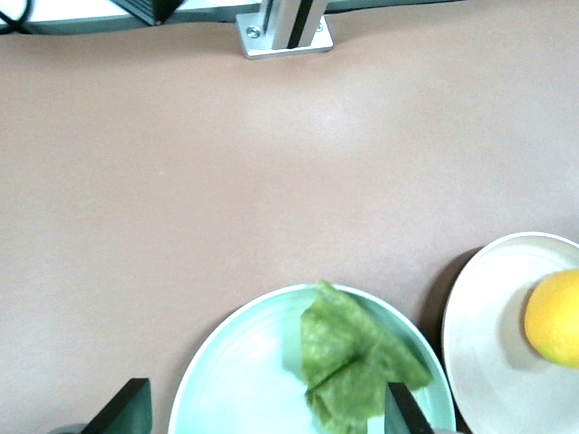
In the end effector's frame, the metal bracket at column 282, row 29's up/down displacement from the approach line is 23 centimeters up.
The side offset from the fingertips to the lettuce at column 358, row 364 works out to 6 centimeters right.
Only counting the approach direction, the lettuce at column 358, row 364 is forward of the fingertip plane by 12 centimeters.
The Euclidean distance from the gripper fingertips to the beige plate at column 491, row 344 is 25 centimeters.
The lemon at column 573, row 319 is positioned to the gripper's right.
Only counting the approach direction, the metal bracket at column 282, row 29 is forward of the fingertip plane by 18 centimeters.
